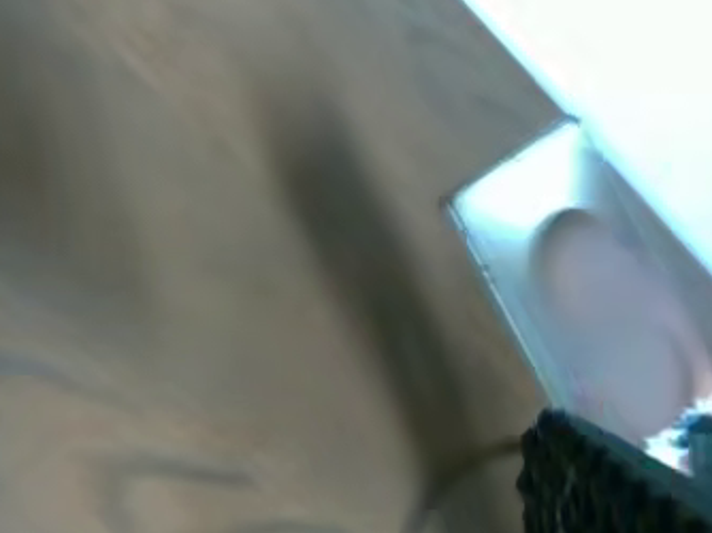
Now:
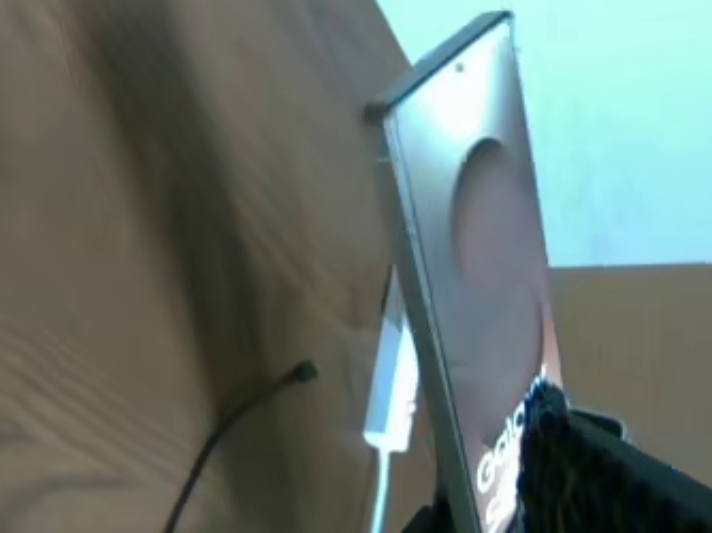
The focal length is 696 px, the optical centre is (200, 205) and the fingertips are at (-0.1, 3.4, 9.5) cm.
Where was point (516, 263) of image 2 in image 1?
[633, 304]
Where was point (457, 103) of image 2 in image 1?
[528, 186]
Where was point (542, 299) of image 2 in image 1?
[683, 338]
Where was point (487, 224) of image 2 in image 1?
[584, 272]
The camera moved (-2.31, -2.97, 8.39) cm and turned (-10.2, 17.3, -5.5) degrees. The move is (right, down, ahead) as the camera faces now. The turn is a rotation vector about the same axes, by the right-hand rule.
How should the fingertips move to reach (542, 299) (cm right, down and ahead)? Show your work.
Same point in image 1: (683, 338)
Lens distortion: small
Corrected for the turn = (683, 338) rotated by (10.2, -17.3, 5.5) degrees = (406, 232)
Disparity in x = 406 - 542 = -136 px
Pixels from centre = 406 - 200 = 206 px
Depth = (focal length × move right - pixels from centre × move ahead) / disparity = (696 × (-2.31) - 206 × 8.39) / (-136) = (-1607.76 - 1728.34) / (-136) = -3336.1 / (-136) = 24.5 cm
Right of the camera = (x - centre x) × depth / focal length = (542 - 200) × 24.5 / 696 = 12.0 cm
Down from the camera = (y - centre y) × depth / focal length = (299 - 205) × 24.5 / 696 = 3.3 cm
From the fingertips = (right, down, depth) - fingertips = (12.0, 3.3, 24.5) - (-0.1, 3.4, 9.5) = (12.1, -0.1, 15.0) cm
Is that point where the fingertips would close? no
